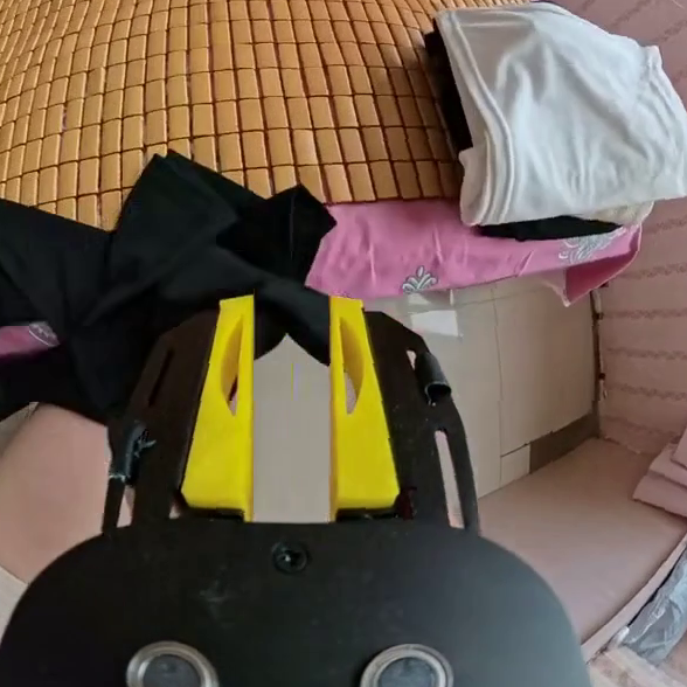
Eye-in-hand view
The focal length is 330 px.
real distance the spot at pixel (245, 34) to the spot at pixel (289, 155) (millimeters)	157
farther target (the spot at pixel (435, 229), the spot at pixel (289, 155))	spot at pixel (435, 229)
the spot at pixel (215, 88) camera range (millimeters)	228
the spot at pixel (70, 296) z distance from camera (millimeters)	217
